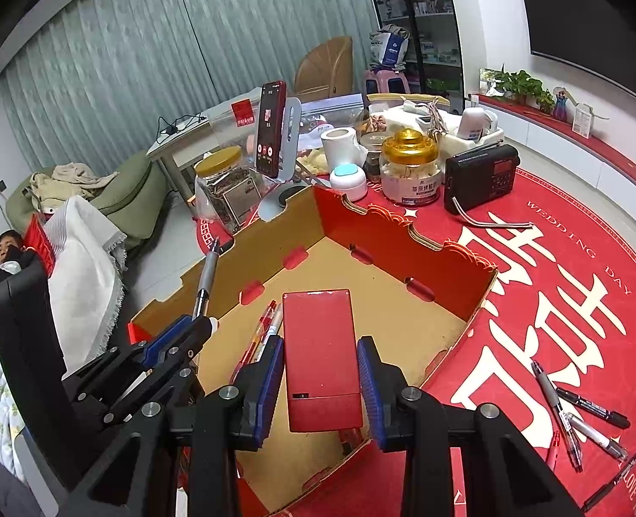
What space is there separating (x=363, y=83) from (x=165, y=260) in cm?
219.7

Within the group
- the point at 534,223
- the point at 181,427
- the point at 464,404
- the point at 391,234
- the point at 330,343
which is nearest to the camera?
the point at 181,427

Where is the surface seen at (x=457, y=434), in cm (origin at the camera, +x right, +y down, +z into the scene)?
(4.2, 5.1, 5.7)

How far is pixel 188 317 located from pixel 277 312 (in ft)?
0.445

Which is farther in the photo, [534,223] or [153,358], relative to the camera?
[534,223]

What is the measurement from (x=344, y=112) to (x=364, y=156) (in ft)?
0.409

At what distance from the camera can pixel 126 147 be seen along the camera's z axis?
1.595 metres

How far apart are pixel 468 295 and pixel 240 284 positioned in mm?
268

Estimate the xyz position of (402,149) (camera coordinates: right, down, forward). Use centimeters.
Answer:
(12.5, -16.3, 35.6)

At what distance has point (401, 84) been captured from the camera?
185.2 centimetres

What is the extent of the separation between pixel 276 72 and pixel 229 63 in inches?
16.06

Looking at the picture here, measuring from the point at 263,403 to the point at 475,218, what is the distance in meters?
0.399

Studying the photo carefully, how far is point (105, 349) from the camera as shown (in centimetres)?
68.5

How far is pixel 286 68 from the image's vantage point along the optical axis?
5.857 ft

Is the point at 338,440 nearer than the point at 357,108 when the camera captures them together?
Yes

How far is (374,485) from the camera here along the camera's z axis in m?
0.158

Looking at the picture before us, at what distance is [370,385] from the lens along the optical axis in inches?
3.29

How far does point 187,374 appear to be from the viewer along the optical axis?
11.5 cm

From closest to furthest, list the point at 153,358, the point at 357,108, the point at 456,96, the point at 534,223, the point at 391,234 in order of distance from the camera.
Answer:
the point at 153,358, the point at 391,234, the point at 534,223, the point at 357,108, the point at 456,96

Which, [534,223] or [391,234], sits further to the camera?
[534,223]

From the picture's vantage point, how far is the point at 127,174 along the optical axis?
52.70 inches

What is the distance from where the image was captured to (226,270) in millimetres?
308

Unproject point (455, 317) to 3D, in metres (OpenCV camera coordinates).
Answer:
(0.148, 0.062, 0.252)
